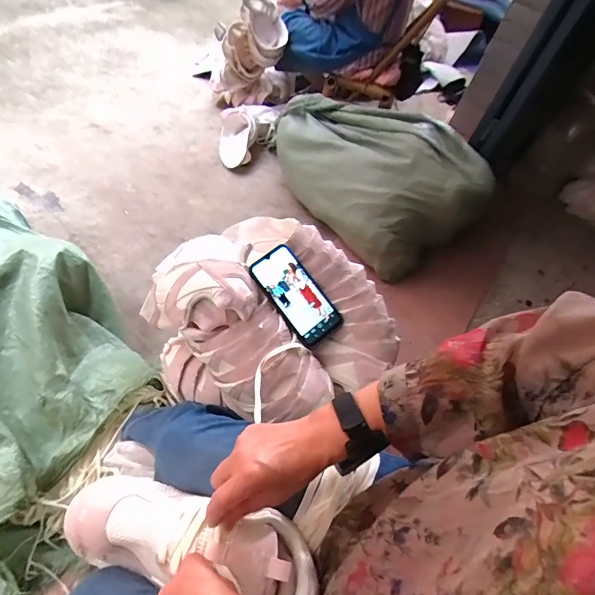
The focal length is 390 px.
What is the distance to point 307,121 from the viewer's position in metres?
1.365

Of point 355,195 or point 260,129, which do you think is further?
point 260,129

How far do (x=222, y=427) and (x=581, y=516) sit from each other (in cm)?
36.1

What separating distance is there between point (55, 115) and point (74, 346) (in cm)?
133.6

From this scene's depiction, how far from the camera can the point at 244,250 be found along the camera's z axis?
652 mm

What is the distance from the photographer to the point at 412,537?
0.995 feet

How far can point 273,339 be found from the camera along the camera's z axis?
574 millimetres

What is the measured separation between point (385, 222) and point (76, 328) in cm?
86.8

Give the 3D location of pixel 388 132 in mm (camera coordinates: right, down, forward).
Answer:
(279, -509, 1197)

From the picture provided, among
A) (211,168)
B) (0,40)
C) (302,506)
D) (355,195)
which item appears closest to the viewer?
(302,506)

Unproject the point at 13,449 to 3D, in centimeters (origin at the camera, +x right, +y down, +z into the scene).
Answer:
(-47.7, 25.6, 65.4)

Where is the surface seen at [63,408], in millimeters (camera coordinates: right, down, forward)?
(-427, 203, 711)

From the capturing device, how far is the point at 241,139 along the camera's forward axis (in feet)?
5.197

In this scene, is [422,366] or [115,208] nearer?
[422,366]

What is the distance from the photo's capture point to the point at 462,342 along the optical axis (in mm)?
349

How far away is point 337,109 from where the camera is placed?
1.321 metres

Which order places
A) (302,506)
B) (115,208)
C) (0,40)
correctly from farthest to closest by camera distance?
(0,40)
(115,208)
(302,506)

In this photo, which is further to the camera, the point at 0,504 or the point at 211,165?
the point at 211,165

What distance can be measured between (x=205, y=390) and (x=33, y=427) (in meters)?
0.328

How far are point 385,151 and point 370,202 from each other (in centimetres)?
16.4

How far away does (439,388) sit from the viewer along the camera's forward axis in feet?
1.114

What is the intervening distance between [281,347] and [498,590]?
39.4 centimetres

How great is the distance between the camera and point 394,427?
0.349 metres
